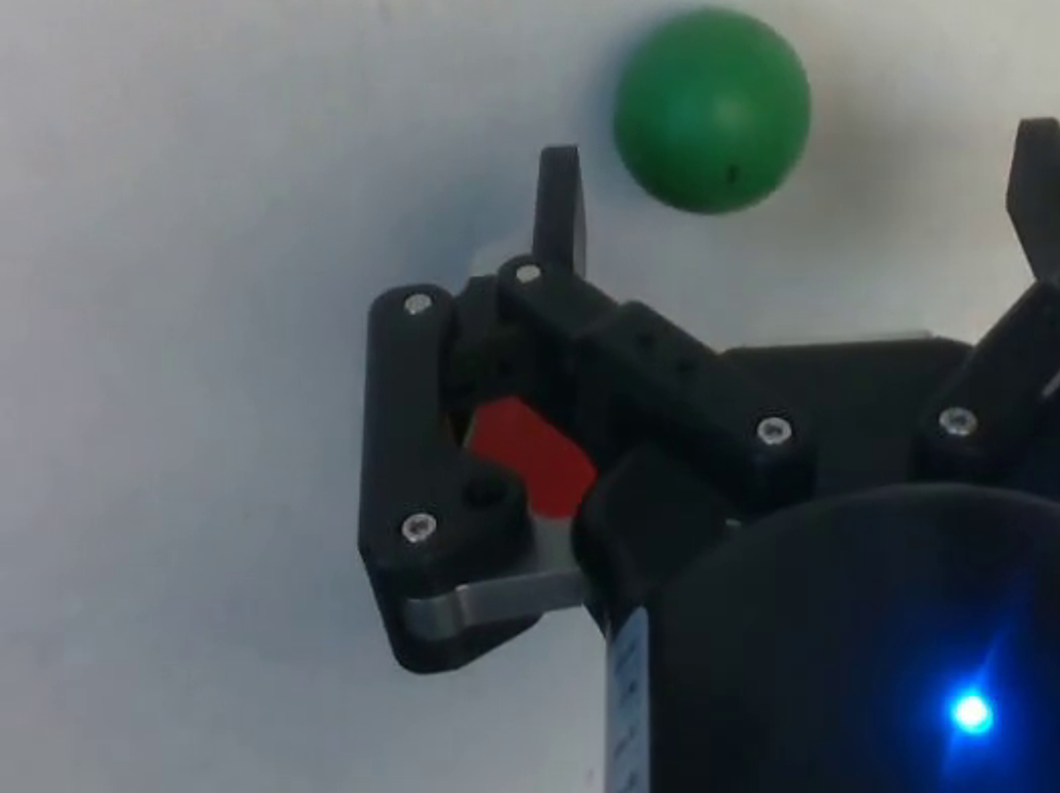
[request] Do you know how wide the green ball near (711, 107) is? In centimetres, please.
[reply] It's about 4.2 cm across.
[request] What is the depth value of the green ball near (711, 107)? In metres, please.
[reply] Looks like 0.252 m.
